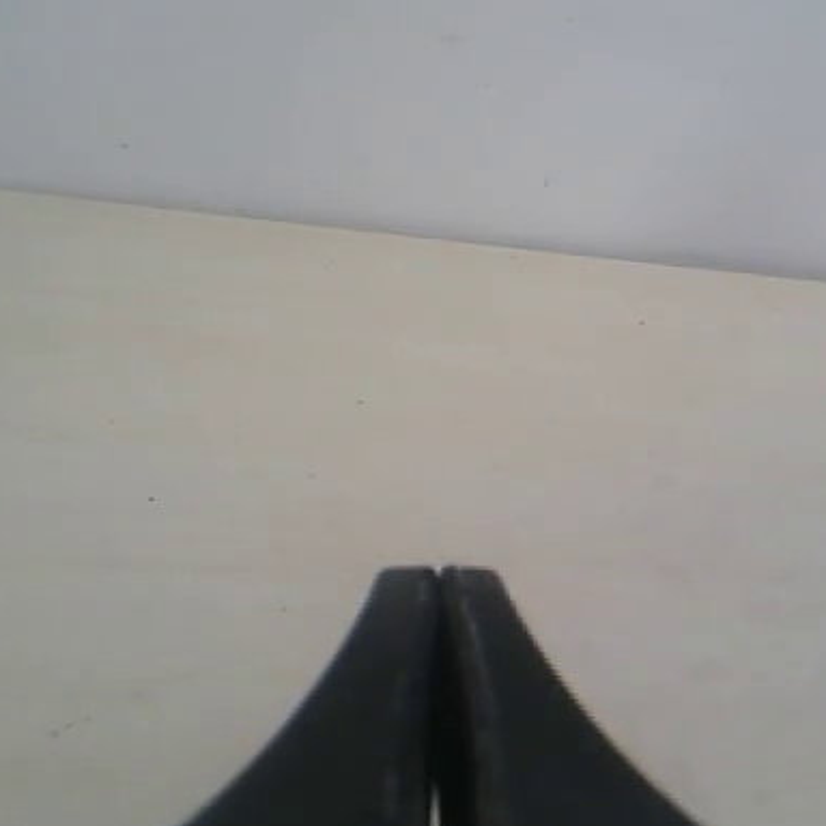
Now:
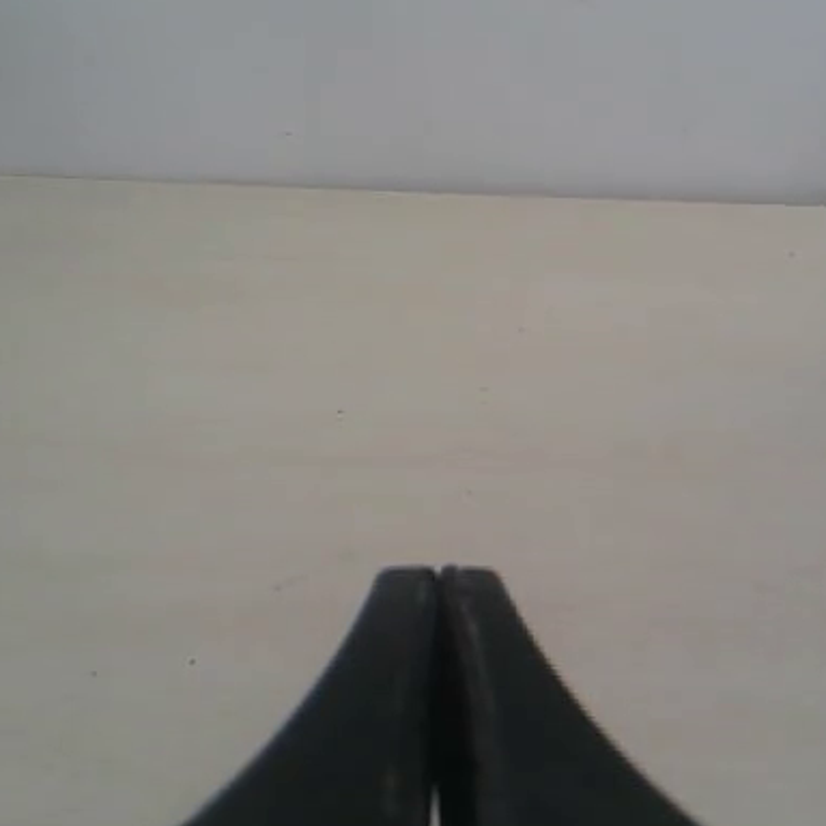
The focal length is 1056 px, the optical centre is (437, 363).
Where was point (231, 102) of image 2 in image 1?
[57, 107]
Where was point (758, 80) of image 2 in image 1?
[622, 139]
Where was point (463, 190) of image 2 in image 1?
[312, 221]
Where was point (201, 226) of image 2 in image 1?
[13, 246]
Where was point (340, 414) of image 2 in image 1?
[148, 500]
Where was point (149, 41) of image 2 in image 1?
out of view
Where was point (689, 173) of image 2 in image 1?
[547, 223]
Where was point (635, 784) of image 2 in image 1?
on the gripper
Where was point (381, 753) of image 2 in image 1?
on the gripper
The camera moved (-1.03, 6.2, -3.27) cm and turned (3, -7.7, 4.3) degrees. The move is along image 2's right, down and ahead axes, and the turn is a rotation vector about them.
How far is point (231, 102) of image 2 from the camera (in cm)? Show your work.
Same point in image 1: (57, 107)
Lens distortion: small
Corrected for the turn = (57, 107) rotated by (-3, 7.7, -4.3) degrees = (199, 196)
Shift in y = 196 − 102 = 94 px
Pixels from centre = 196 − 363 = -167 px
Depth = (focal length × move down − pixels from centre × move ahead) / shift = (1056 × 6.2 − (-167) × (-3.27)) / 94 = (6547.2 − 546.09) / 94 = 6001.11 / 94 = 63.8 cm
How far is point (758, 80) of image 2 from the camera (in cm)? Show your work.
Same point in image 1: (622, 139)
Lens distortion: small
Corrected for the turn = (622, 139) rotated by (-3, 7.7, -4.3) degrees = (754, 171)
Shift in y = 171 − 80 = 91 px
Pixels from centre = 171 − 363 = -192 px
Depth = (focal length × move down − pixels from centre × move ahead) / shift = (1056 × 6.2 − (-192) × (-3.27)) / 91 = (6547.2 − 627.84) / 91 = 5919.36 / 91 = 65.0 cm
